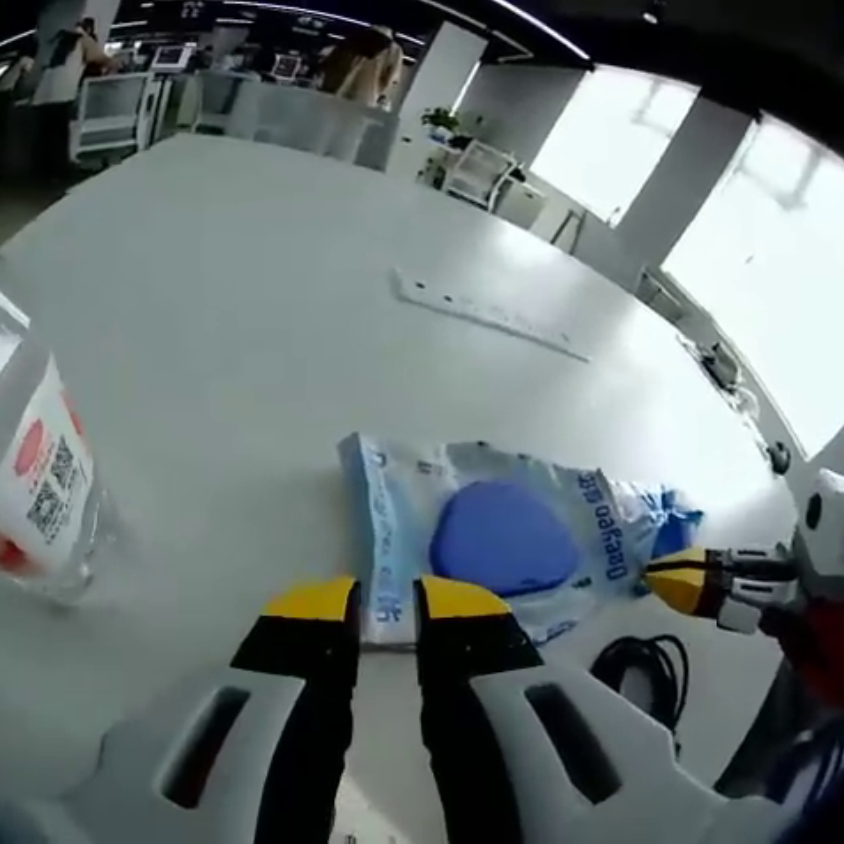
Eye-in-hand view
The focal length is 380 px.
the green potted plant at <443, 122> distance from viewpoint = 256.7 cm
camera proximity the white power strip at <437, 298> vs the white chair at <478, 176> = The white power strip
